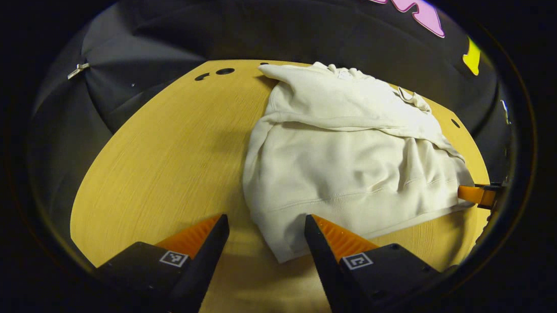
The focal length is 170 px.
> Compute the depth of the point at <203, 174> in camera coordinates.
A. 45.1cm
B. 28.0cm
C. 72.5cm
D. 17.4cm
D. 17.4cm
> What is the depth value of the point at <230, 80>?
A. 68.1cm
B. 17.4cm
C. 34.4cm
C. 34.4cm
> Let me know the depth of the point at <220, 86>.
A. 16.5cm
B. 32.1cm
B. 32.1cm
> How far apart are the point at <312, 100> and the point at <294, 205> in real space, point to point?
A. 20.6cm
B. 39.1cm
A. 20.6cm
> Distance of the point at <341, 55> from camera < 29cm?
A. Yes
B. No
B. No
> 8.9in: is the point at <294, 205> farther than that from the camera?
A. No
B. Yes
A. No
